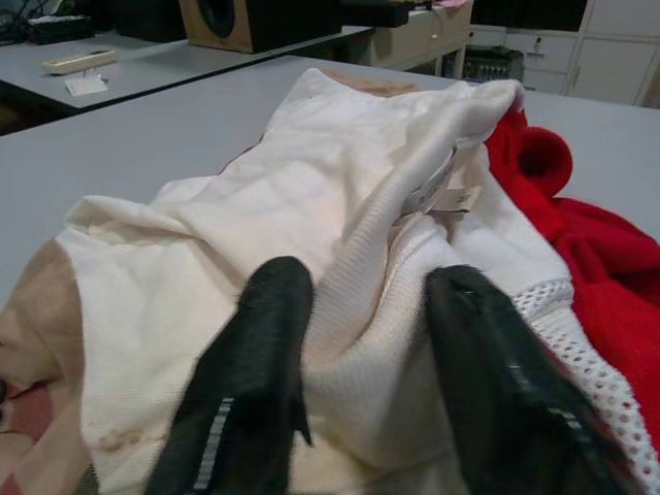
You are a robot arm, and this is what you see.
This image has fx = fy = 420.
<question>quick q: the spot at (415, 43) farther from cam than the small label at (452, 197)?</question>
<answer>yes</answer>
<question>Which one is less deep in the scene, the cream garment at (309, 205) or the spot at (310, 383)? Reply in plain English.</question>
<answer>When the cream garment at (309, 205) and the spot at (310, 383) are compared by distance to the camera, the closer is the spot at (310, 383).</answer>
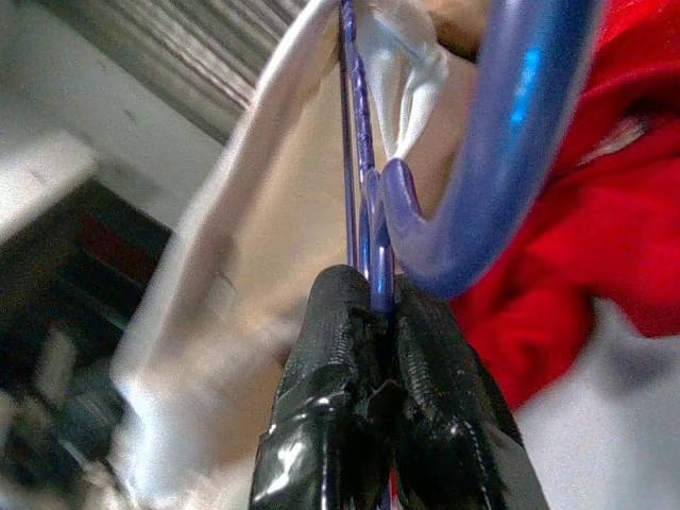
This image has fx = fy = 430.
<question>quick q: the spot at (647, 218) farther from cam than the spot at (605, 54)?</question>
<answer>no</answer>
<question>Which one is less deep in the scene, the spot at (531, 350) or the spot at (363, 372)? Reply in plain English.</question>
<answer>When the spot at (531, 350) and the spot at (363, 372) are compared by distance to the camera, the closer is the spot at (363, 372).</answer>
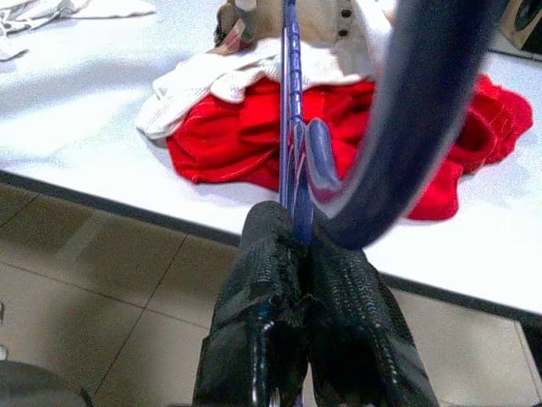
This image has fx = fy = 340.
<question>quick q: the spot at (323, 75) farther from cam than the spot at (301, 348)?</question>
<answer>yes</answer>
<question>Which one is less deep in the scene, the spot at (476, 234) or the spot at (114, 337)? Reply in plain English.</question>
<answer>When the spot at (476, 234) and the spot at (114, 337) are compared by distance to the camera, the closer is the spot at (476, 234).</answer>
